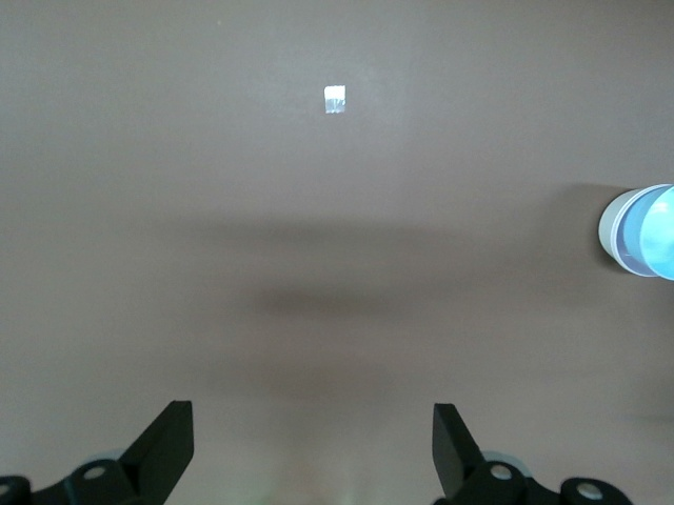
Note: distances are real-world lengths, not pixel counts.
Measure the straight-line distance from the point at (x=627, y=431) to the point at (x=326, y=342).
497 mm
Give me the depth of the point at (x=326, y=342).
587 mm
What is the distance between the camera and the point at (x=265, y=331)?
582 mm
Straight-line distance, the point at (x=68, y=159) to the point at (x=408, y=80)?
439 mm
